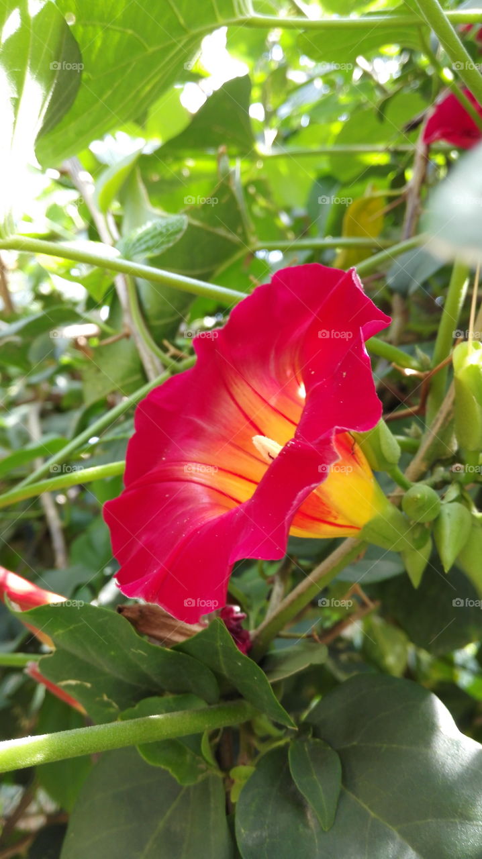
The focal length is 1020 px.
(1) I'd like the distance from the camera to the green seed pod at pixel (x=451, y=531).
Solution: about 206 millimeters
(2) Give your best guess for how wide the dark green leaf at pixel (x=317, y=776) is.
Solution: about 10 millimeters
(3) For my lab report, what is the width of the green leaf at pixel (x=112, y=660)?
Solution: about 22 millimeters
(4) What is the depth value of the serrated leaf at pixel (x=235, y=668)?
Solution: about 208 millimeters
